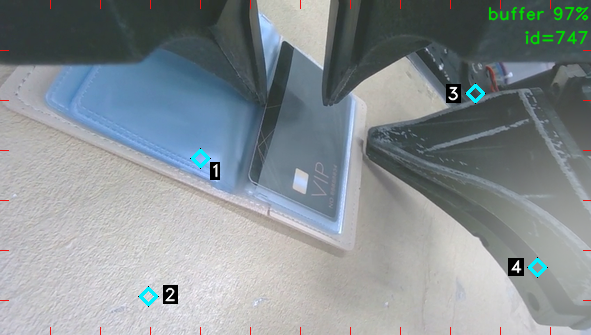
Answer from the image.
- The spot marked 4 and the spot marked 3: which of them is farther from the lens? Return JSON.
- {"result": "spot marked 3"}
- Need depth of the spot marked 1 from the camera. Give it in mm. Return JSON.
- {"result_mm": 123}
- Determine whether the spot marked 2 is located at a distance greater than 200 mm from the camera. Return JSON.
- {"result": false}
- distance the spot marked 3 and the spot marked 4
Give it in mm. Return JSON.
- {"result_mm": 264}
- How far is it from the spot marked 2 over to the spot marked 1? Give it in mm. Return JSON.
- {"result_mm": 54}
